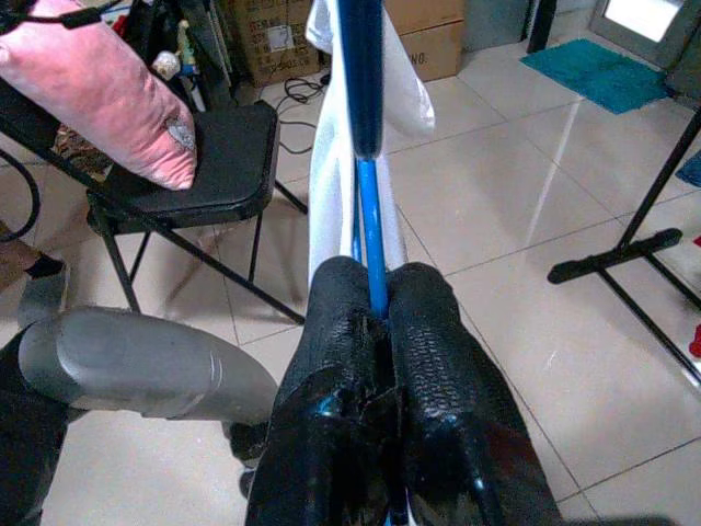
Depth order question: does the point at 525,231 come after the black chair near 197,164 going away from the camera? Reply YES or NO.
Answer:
YES.
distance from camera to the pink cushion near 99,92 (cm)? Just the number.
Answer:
77.8
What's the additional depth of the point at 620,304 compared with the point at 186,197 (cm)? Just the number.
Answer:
19.2
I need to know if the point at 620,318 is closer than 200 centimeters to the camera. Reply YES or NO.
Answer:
YES.
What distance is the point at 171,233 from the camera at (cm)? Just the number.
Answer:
90.3
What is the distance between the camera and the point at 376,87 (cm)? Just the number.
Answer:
7.2
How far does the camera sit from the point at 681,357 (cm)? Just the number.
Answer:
97.4
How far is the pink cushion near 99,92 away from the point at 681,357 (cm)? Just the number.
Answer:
130.9
